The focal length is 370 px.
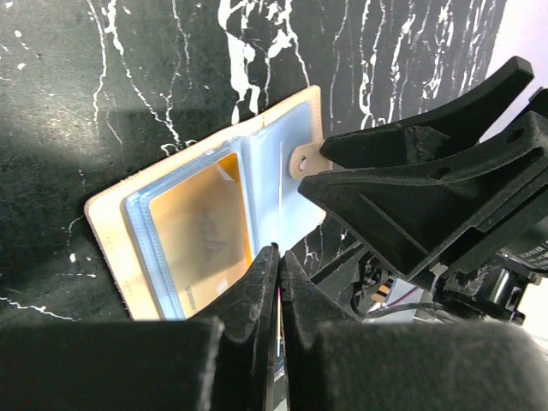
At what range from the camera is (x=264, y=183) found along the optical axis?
217 millimetres

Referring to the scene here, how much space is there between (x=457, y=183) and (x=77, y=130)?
157mm

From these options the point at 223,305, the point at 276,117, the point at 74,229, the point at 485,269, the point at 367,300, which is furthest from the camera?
the point at 367,300

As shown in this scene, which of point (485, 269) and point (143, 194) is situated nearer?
point (143, 194)

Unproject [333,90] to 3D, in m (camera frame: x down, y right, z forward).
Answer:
(-0.079, 0.041, 0.253)

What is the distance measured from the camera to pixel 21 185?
0.127 metres

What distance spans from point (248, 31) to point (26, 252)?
13.6 cm

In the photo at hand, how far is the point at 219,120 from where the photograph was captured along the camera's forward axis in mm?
185

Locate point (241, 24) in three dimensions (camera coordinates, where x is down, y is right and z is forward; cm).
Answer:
(-8.5, -1.5, 17.5)

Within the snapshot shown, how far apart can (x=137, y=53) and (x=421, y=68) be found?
0.994 ft

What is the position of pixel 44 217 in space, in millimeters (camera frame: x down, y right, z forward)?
(5, -84, 136)

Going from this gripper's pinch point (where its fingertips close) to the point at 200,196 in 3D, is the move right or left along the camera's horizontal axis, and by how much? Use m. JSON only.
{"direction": "left", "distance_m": 0.036}

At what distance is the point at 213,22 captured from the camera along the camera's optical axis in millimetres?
163

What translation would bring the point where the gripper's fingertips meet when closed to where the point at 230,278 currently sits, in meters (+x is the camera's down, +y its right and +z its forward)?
(0.024, -0.027, 0.070)

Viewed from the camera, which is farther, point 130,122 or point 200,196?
point 200,196

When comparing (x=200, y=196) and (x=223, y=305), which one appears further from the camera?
(x=200, y=196)

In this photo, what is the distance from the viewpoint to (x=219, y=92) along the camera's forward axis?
0.179 meters

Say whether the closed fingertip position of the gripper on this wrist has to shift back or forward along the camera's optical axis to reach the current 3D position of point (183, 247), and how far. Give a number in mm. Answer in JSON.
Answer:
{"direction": "forward", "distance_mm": 33}

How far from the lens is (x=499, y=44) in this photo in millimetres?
561

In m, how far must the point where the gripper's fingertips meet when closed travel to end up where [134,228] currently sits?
0.062

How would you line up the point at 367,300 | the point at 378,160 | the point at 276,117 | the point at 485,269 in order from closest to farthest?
the point at 276,117
the point at 378,160
the point at 485,269
the point at 367,300

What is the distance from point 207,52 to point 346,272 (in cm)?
28.0

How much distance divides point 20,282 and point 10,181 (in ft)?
0.130

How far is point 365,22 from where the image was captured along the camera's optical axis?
0.257m

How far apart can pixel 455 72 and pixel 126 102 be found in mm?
428

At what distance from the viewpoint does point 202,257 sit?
0.635 ft

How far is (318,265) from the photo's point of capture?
12.93 inches
